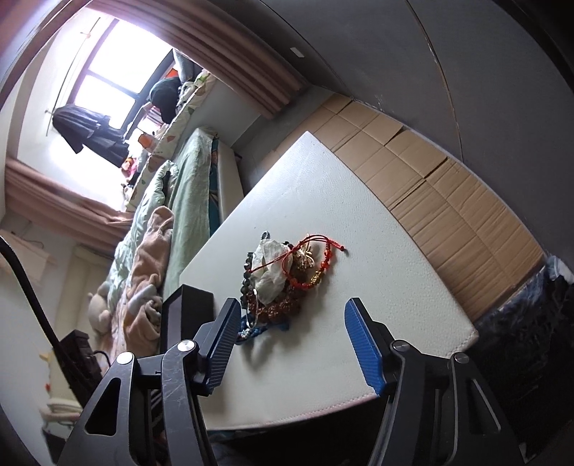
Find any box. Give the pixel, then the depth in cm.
(183, 315), 29 centimeters
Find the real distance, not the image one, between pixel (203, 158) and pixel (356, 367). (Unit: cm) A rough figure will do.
The estimated distance from pixel (356, 367) to pixel (203, 158) is 120 centimeters.
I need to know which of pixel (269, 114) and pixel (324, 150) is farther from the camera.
Out of pixel (269, 114) and pixel (324, 150), the one further from the camera is pixel (269, 114).
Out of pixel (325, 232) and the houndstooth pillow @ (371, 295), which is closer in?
The camera can't see the houndstooth pillow from here.
